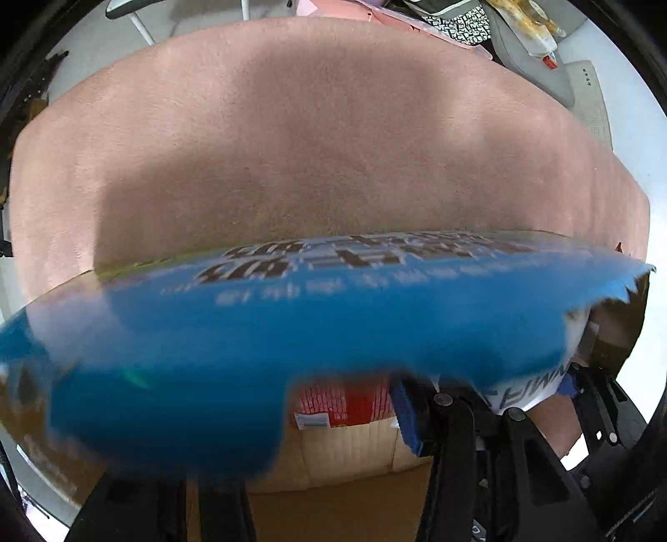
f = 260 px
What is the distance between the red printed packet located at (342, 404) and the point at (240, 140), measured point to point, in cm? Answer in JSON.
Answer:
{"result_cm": 14.1}
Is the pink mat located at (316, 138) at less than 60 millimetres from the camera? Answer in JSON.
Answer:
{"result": false}
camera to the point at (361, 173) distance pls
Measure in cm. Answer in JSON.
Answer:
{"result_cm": 12.5}
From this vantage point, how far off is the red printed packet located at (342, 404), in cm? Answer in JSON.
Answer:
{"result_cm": 11.5}
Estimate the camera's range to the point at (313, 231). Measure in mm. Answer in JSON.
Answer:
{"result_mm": 130}
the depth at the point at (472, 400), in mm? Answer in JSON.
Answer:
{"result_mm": 72}
